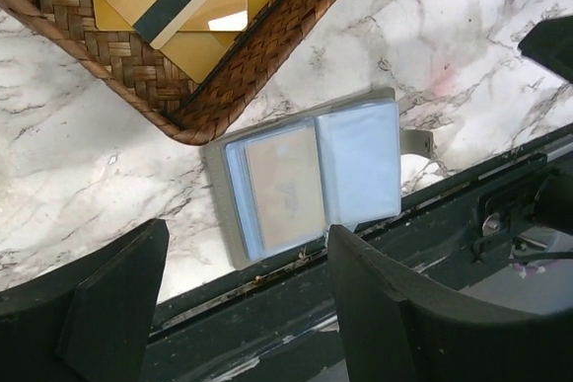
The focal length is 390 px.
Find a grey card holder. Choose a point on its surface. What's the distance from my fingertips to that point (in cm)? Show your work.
Where the fingertips would meet: pixel (243, 234), depth ≈ 14.9 cm
Grey card holder: pixel (295, 175), depth ≈ 28.3 cm
Ahead = object depth - fingertip depth = 28.3 - 14.9 = 13.4 cm
Right of the fingertips ≈ 3.2 cm
Down from the fingertips ≈ -2.6 cm
Straight-line distance = sqrt(ahead^2 + right^2 + down^2) = sqrt(13.4^2 + 3.2^2 + (-2.6)^2) = 14.0 cm
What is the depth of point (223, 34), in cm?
23.4
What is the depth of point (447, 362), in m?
0.054
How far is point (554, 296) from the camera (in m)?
0.541
